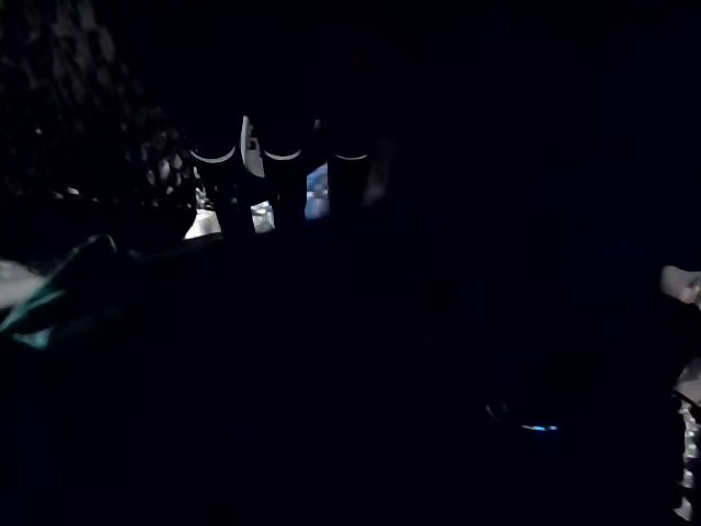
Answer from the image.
distance between the surface at (163, 140) and the surface at (110, 31) (centimetres):
2
distance between the surface at (108, 78) and the surface at (157, 119) (centimetres):
1
the surface at (163, 140) camera distance (centimetres):
6
distance from camera to the surface at (146, 141) (centimetres):
6
the surface at (108, 78) distance to camera (centimetres):
6
estimated depth of the surface at (157, 119) (centimetres):
6
